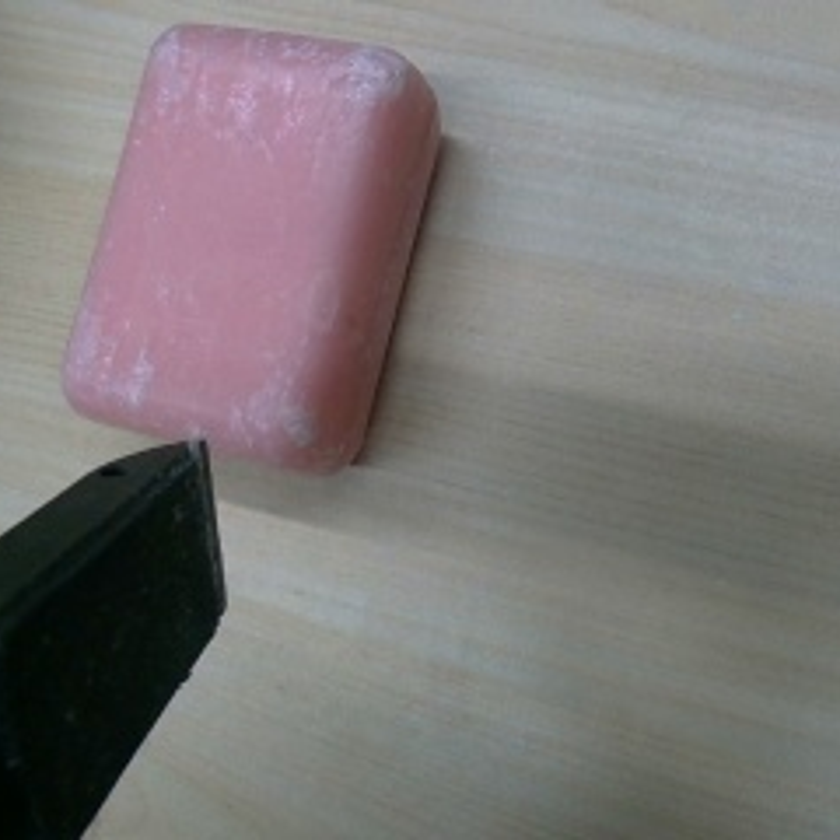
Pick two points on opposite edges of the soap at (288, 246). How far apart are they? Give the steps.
Actual size: about 5.5 cm
Endpoints: (110, 200), (404, 277)
Apparent size = sqrt((404 - 110)^2 + (277 - 200)^2) = 304 px
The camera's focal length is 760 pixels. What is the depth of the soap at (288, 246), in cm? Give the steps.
Distance = focal length * actual size / apparent size = 760 * 5.5 / 304 = 13.8 cm
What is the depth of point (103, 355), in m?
0.134
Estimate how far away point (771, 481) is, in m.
0.137
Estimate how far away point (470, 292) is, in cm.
15.1
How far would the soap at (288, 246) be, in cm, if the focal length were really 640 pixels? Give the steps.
Distance = focal length * actual size / apparent size = 640 * 5.5 / 304 = 11.6 cm
